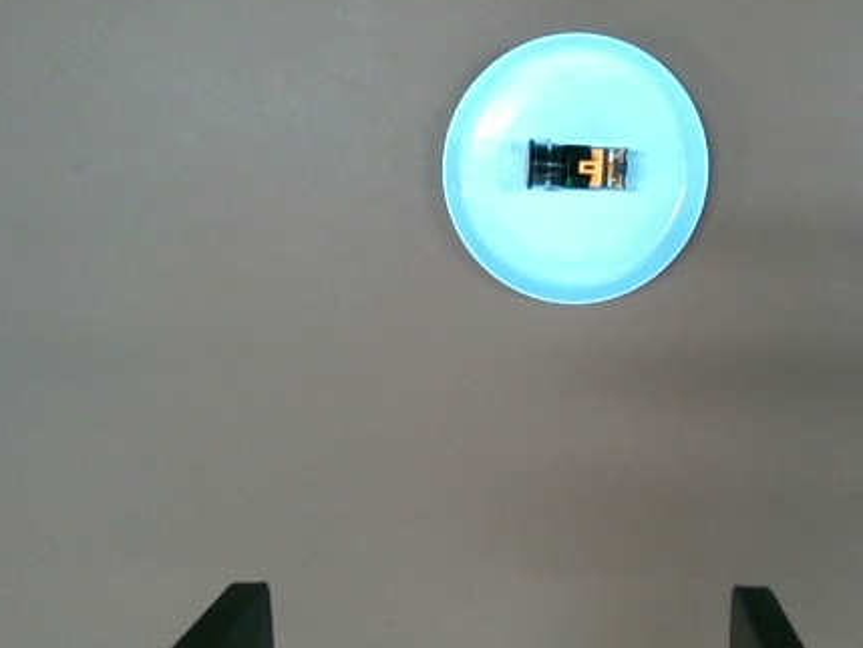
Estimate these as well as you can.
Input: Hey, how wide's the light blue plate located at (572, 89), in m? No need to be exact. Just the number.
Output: 0.18
